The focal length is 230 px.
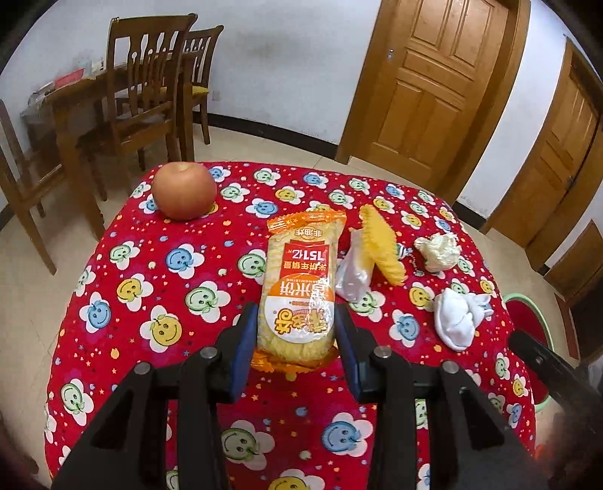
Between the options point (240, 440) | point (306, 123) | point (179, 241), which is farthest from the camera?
point (306, 123)

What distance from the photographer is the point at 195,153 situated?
4.627 ft

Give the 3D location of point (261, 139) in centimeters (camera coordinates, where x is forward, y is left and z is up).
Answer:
(168.6, 29.5, 87.4)

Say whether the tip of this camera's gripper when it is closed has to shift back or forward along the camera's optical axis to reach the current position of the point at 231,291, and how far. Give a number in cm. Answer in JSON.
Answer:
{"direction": "forward", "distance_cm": 6.4}

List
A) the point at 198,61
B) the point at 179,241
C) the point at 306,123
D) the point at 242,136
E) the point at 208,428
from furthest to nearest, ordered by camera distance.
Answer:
the point at 242,136, the point at 306,123, the point at 198,61, the point at 179,241, the point at 208,428

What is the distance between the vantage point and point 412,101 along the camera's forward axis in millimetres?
1275

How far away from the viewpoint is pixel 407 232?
0.298 m

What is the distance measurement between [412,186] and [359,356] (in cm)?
189.0

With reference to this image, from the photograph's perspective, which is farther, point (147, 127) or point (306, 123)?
point (306, 123)

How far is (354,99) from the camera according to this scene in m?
1.271

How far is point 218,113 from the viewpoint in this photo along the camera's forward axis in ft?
5.493

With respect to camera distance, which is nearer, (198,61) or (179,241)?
(179,241)

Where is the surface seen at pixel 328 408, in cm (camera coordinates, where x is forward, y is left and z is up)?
(14.2, -2.2, -11.8)

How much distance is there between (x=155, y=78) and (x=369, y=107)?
56.46 inches

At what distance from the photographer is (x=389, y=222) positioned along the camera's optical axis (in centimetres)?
30.4

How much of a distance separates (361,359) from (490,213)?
6.555 feet

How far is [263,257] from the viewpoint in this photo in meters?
0.226

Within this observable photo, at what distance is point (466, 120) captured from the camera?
116.8 centimetres

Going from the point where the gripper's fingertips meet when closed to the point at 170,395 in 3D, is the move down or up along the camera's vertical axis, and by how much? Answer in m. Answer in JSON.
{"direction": "down", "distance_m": 0.018}

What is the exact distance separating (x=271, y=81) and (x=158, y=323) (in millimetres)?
1763

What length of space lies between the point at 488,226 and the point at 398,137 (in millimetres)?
1038

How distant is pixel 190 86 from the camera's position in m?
0.894

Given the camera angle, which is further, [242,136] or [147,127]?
[242,136]

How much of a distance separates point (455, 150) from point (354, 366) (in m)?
1.921

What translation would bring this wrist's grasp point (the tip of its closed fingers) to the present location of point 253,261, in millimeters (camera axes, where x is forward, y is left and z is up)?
(90, 44, 24)

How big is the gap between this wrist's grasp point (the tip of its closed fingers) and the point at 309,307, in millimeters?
24

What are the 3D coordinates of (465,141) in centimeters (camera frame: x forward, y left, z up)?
(126.0, -124.4, 80.3)
